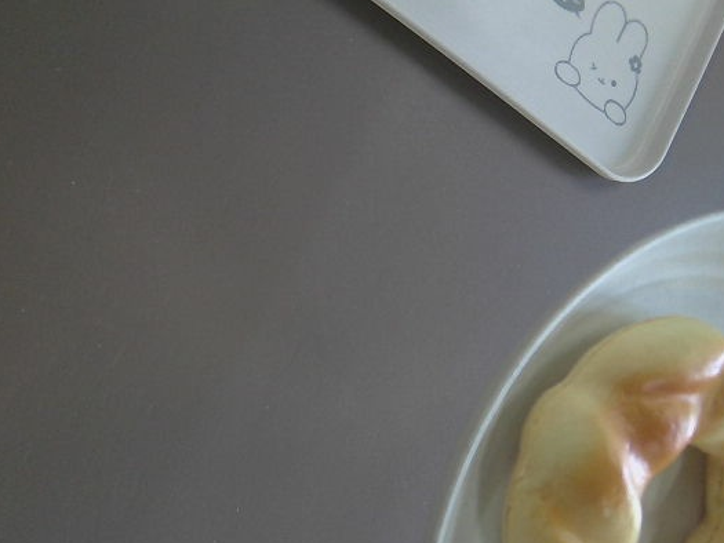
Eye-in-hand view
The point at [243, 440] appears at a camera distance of 32.1 cm.
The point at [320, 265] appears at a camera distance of 33.1 cm.
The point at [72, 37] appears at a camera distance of 28.4 cm.
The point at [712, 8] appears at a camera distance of 41.4 cm.
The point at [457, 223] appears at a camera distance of 35.9 cm.
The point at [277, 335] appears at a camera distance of 32.5 cm.
